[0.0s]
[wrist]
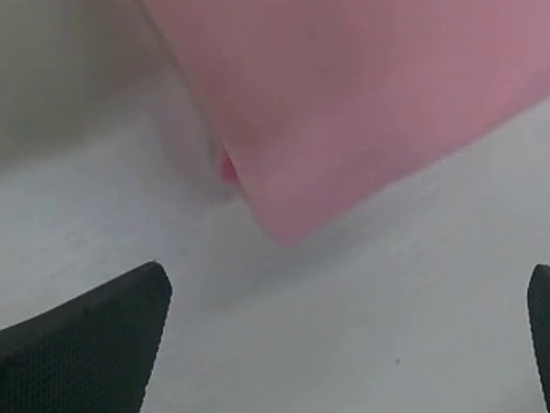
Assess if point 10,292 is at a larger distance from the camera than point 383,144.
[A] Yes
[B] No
[B] No
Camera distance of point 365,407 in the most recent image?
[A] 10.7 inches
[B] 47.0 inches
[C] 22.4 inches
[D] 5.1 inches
[A] 10.7 inches
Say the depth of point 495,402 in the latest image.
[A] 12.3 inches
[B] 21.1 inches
[A] 12.3 inches
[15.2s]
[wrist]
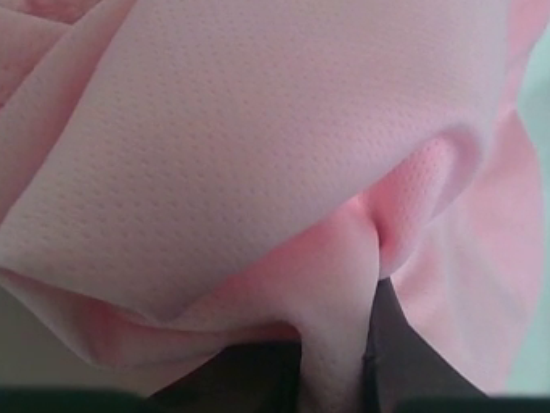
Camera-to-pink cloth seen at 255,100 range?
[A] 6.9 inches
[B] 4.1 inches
[B] 4.1 inches
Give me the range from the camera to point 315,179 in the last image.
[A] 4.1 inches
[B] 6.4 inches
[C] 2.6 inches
[A] 4.1 inches
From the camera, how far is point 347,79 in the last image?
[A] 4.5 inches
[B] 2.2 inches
[A] 4.5 inches
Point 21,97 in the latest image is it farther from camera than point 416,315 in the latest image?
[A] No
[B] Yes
[A] No
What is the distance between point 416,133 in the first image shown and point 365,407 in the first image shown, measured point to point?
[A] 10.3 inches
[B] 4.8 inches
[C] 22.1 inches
[B] 4.8 inches
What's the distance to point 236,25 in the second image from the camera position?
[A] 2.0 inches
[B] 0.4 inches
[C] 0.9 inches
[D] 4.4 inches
[D] 4.4 inches
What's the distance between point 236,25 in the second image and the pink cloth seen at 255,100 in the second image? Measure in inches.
0.6 inches.
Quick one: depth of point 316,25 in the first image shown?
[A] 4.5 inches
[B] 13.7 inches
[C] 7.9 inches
[C] 7.9 inches
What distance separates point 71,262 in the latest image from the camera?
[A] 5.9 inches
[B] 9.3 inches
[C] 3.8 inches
[C] 3.8 inches
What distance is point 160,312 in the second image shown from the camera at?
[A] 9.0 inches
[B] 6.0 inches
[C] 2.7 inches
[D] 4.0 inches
[D] 4.0 inches
